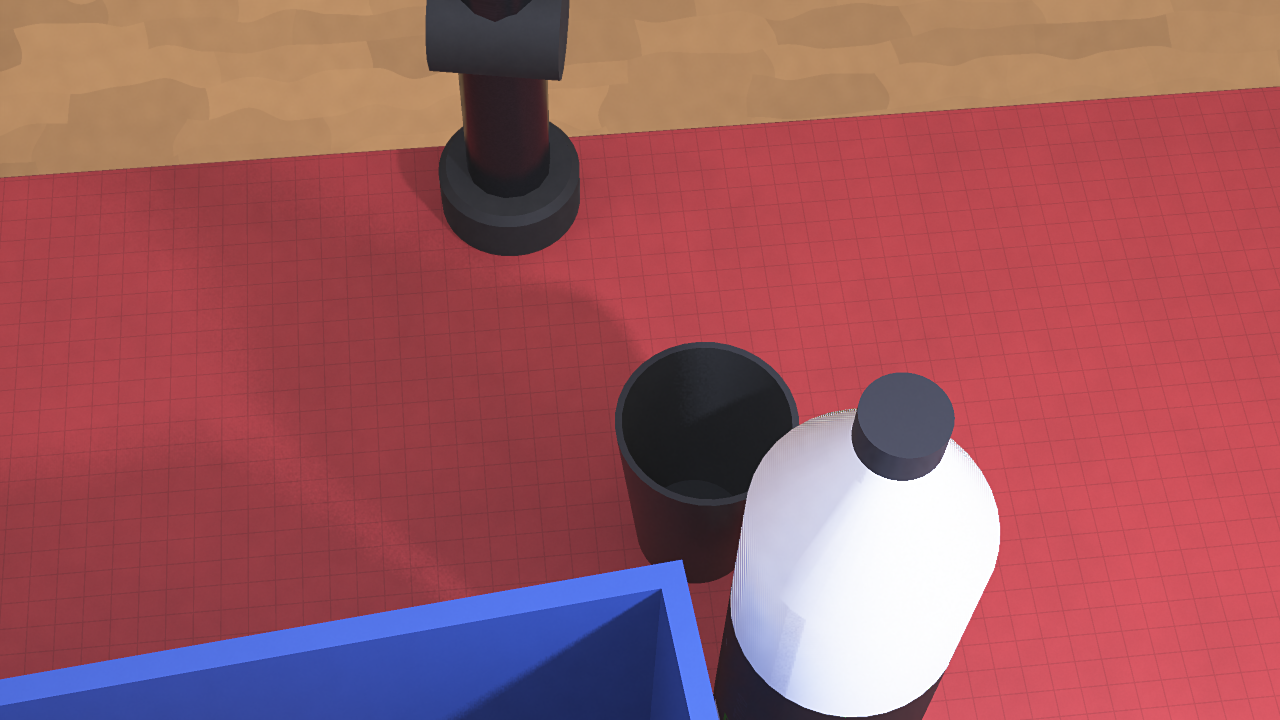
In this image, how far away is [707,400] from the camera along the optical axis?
2.781 ft

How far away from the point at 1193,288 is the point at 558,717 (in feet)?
1.417

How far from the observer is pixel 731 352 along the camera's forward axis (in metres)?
0.815

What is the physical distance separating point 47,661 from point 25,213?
25.1 cm

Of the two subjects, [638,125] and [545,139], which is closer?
[545,139]

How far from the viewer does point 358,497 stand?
0.898m

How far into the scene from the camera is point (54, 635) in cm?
86.0

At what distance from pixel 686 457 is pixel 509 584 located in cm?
10.3

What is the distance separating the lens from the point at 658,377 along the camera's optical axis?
0.822 meters

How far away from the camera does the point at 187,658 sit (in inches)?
24.65

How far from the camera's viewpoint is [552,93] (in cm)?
199.8

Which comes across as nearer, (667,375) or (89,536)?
(667,375)

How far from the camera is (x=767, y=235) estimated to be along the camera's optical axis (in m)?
0.978

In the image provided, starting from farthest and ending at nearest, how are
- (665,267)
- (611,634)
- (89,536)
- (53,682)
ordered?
(665,267) > (89,536) > (611,634) > (53,682)

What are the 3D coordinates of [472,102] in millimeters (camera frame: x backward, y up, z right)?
(-885, 122, -79)

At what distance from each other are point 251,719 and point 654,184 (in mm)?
416

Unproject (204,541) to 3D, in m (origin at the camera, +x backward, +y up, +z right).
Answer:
(-0.885, -0.086, -0.207)
